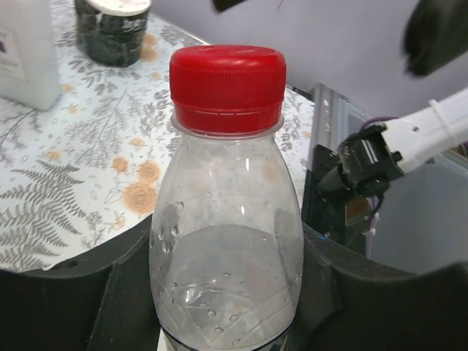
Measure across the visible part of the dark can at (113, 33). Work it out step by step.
Real size ~ 9.8 cm
Edges: (77, 33), (144, 33)
Size in pixels = 144 - 77 = 67 px
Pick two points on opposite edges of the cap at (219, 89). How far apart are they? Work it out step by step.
Real size ~ 3.0 cm
Edges: (170, 89), (284, 89)
Size in pixels = 284 - 170 = 114 px
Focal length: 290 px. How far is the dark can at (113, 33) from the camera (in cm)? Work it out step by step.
Depth = focal length * real size / size in pixels = 290 * 9.8 / 67 = 42.4 cm
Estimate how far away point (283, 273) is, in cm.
8.9
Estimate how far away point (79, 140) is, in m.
0.382
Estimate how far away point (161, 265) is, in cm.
9.0
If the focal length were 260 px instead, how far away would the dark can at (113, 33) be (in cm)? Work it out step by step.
Depth = focal length * real size / size in pixels = 260 * 9.8 / 67 = 38.0 cm
